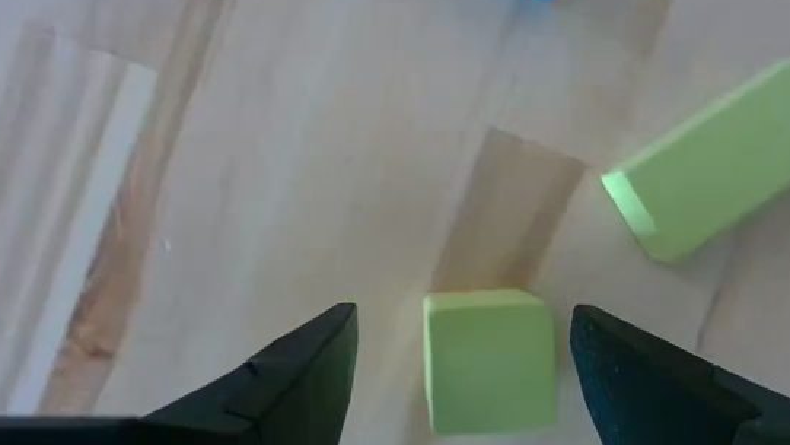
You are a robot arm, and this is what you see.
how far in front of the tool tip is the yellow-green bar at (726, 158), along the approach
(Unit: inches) 1.2 inches.
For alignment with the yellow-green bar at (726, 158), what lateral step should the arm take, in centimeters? Right by 6.9 centimeters.
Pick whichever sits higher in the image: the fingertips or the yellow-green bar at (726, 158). The yellow-green bar at (726, 158).
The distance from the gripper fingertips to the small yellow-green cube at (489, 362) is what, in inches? 0.3 inches.
